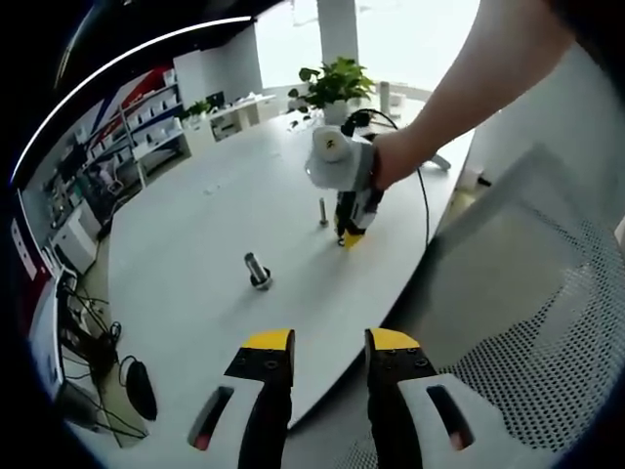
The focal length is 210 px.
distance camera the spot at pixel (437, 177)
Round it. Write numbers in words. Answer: fifty-one centimetres
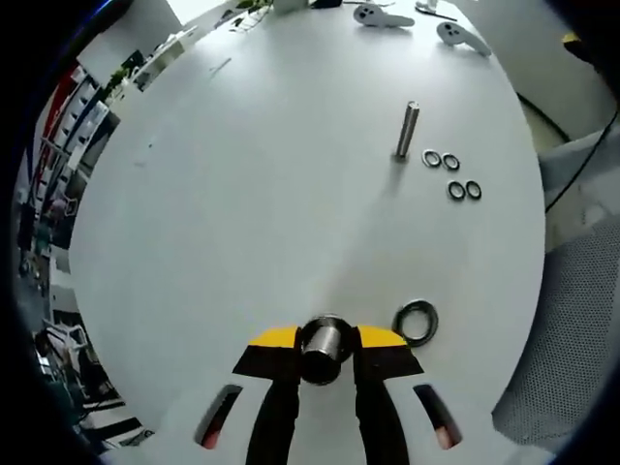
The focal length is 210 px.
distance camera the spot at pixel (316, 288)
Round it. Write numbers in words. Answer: fifteen centimetres
